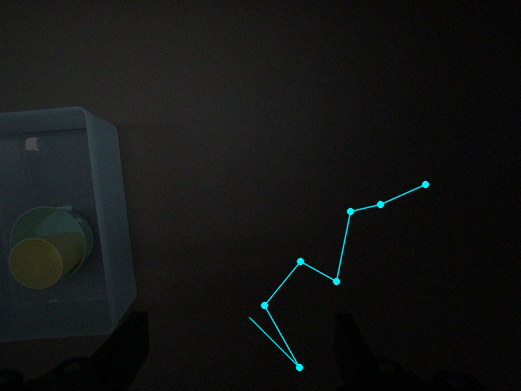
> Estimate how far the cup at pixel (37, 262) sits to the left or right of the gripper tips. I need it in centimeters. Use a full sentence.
Lining my fingers up with the cup at pixel (37, 262) takes a sideways move of 31 centimetres to the left.
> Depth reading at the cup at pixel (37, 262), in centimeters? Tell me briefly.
The cup at pixel (37, 262) sits 44 centimetres from the camera.
